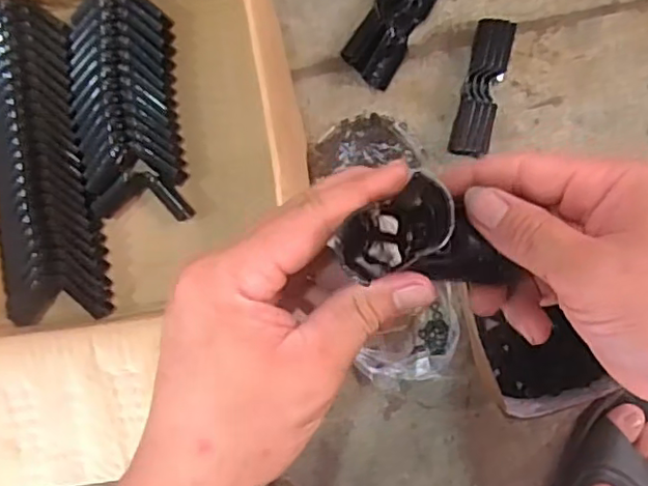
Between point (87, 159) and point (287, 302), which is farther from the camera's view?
point (87, 159)

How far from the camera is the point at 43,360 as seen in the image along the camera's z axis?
20.86 inches

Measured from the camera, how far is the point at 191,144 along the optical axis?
0.66 metres

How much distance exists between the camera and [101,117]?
641 mm

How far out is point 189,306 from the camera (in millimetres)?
244

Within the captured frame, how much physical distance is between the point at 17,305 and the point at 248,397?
19.09 inches

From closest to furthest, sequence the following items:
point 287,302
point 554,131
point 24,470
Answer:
point 287,302 → point 24,470 → point 554,131

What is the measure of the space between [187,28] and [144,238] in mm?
218

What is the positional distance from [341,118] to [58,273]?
0.31 meters

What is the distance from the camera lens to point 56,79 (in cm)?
64.7

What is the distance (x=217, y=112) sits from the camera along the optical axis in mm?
668

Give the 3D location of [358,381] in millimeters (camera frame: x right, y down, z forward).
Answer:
(36, 139, 638)

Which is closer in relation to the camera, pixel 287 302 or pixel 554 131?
pixel 287 302

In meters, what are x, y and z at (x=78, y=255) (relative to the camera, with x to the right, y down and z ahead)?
(-0.231, 0.012, 0.634)

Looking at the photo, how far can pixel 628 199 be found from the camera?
24.9 cm

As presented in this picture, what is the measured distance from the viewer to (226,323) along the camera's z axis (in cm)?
23.8

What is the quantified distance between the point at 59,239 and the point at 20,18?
21.8 cm

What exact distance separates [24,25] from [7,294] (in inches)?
10.23

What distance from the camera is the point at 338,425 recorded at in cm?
63.2

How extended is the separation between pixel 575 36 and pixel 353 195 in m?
0.49

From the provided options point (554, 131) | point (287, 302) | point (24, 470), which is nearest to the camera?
point (287, 302)

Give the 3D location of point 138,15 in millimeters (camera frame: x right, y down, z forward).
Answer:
(-176, -220, 639)

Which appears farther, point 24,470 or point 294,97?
point 294,97
